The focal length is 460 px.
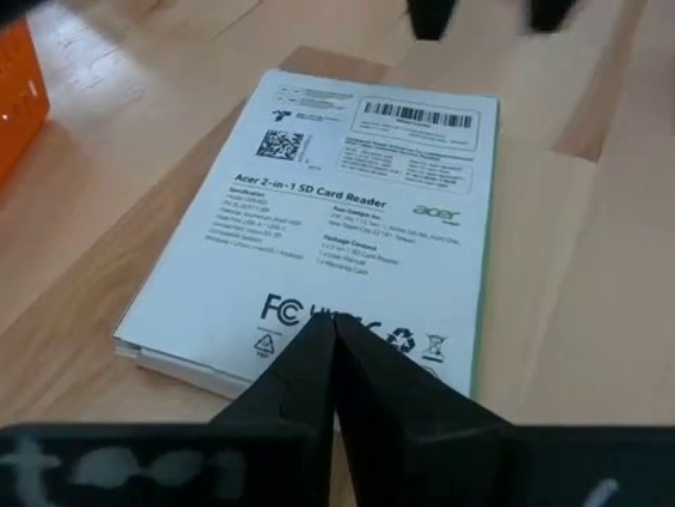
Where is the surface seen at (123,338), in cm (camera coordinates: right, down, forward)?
(-5.2, 2.1, 10.6)

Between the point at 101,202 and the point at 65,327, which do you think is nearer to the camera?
the point at 65,327

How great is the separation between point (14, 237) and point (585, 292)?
0.553ft

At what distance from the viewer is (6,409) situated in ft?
0.349

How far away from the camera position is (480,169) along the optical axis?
0.472 ft

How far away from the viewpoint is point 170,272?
118 millimetres

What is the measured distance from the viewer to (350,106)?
0.514ft

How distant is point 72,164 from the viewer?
15.5 centimetres

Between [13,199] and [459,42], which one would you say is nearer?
[13,199]

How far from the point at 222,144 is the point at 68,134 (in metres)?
0.062

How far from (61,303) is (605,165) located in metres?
0.172

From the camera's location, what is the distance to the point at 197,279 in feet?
0.385

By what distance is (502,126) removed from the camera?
0.536 ft

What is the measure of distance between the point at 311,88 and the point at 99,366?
0.113m

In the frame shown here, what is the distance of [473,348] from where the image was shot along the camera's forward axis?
109 millimetres

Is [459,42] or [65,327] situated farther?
[459,42]

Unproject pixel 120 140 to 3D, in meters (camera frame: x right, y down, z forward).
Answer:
(-0.081, -0.042, 0.162)

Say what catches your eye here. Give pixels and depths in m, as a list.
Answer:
- flat white card-reader packet (333, 211): 0.133 m
